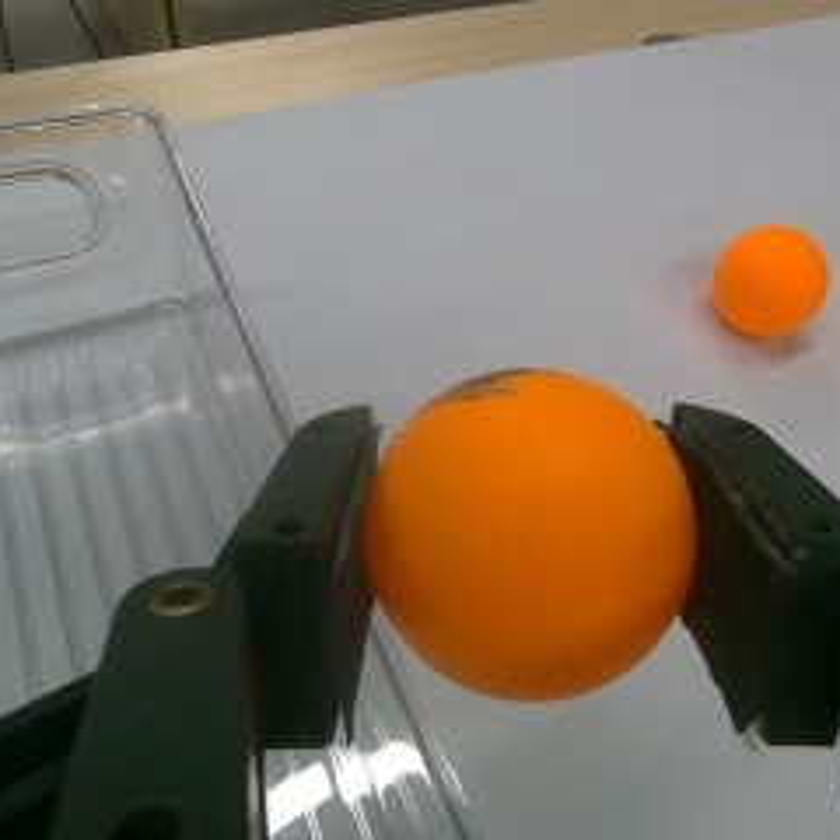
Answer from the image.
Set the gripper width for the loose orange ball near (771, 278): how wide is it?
approx. 3.8 cm
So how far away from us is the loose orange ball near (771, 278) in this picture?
approx. 26.3 cm
